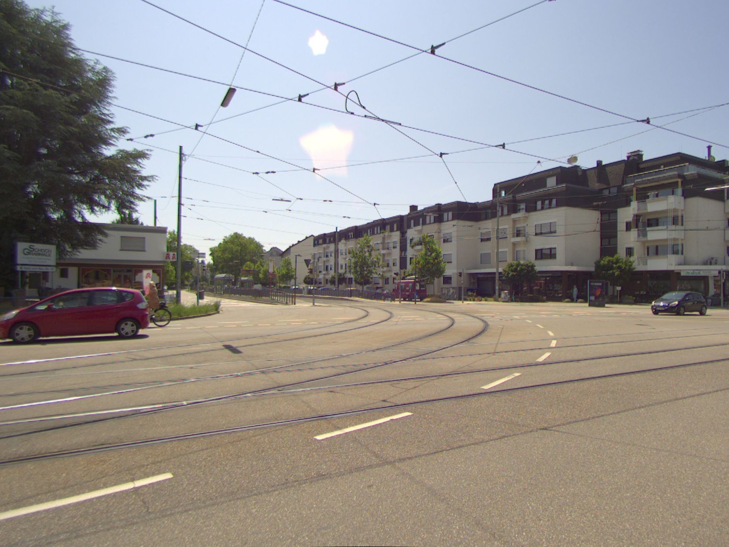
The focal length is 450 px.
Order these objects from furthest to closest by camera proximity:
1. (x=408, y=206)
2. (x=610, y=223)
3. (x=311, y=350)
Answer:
1. (x=408, y=206)
2. (x=610, y=223)
3. (x=311, y=350)

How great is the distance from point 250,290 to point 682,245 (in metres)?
46.3

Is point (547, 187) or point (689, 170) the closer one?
point (689, 170)

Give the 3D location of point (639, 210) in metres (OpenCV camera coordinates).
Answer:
(29.24, -6.38, 47.44)

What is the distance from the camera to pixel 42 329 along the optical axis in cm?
1256

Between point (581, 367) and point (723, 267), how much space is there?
49.9 m

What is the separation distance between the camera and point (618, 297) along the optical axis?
4489 centimetres

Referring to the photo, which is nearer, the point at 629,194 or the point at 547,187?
the point at 629,194

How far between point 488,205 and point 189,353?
174ft

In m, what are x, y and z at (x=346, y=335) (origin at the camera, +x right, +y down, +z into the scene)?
(-0.51, 1.77, 13.30)

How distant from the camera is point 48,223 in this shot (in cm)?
2964

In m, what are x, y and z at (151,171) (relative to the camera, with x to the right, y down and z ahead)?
(-14.24, -6.54, 30.19)

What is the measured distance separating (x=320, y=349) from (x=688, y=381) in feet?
23.9

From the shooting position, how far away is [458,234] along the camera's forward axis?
5988 cm

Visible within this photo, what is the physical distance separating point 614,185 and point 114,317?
5205cm

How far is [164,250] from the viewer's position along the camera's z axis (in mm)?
44798

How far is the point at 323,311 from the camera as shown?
25.5m

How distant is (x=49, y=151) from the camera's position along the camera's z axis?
89.3 ft

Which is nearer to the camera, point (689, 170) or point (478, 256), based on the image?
point (689, 170)

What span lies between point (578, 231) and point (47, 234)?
49259 mm

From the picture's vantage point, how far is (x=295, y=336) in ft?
43.3

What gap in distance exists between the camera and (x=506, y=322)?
18357 mm

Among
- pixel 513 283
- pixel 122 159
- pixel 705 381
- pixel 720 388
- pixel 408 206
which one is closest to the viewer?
pixel 720 388
